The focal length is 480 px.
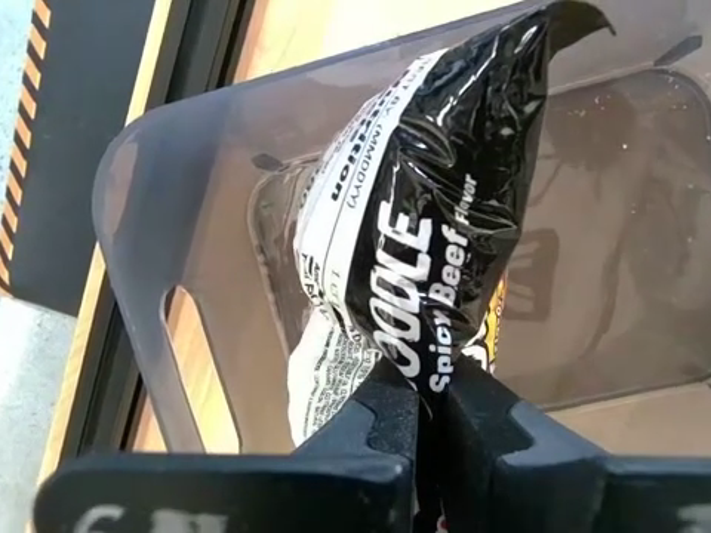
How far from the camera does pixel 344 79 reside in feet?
0.587

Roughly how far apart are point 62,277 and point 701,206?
1222mm

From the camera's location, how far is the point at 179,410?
0.689ft

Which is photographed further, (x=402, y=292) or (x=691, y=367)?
(x=691, y=367)

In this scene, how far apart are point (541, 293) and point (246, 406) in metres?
0.132

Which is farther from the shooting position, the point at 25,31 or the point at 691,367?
the point at 25,31

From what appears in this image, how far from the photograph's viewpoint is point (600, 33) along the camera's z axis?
0.170m

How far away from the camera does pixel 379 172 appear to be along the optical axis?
0.286 ft

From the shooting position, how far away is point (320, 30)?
182 millimetres

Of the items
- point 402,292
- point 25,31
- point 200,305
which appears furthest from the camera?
point 25,31

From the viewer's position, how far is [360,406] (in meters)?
0.071

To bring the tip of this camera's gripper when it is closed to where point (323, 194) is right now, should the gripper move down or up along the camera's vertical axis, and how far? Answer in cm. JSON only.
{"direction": "up", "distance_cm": 3.5}

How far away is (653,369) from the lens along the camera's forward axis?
18.5 centimetres

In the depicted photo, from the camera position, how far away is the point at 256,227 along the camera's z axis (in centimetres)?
19.7

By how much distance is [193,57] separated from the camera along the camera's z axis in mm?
180

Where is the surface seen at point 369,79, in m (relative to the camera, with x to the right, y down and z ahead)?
(0.005, -0.069, 0.177)

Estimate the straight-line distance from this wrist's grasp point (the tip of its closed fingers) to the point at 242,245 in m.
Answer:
0.112

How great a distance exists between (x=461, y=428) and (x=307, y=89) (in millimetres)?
148

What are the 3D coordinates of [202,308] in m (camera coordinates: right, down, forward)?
(-0.065, 0.018, 0.205)

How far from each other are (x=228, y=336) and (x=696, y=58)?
0.687 feet

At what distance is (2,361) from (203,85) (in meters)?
1.281

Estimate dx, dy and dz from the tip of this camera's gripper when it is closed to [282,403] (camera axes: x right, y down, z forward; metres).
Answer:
(-0.045, 0.038, 0.097)

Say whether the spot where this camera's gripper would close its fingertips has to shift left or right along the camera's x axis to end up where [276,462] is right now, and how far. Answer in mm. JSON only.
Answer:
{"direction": "left", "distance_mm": 20}

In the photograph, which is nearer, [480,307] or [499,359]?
[480,307]

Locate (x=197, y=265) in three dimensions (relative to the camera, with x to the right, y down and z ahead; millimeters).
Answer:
(-65, 0, 201)

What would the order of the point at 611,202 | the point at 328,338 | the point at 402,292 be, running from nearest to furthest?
the point at 402,292 → the point at 328,338 → the point at 611,202

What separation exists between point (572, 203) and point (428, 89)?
117 mm
